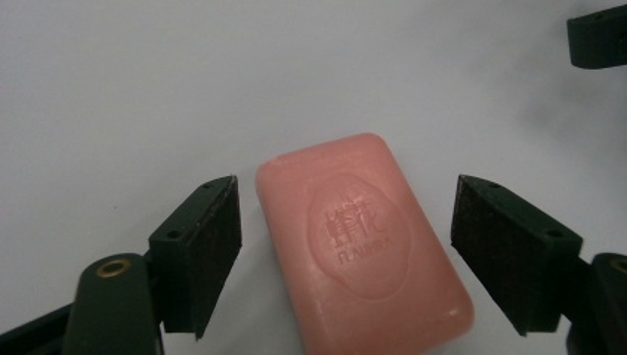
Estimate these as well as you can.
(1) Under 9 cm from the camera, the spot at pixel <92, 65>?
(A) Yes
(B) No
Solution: B
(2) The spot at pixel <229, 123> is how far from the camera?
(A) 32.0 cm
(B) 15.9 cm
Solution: B
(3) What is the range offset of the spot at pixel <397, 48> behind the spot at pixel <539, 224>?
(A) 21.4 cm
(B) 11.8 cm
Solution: B
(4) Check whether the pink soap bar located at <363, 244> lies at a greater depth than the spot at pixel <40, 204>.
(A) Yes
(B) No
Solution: B
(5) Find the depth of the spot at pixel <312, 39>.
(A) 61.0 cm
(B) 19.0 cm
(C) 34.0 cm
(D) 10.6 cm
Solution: B
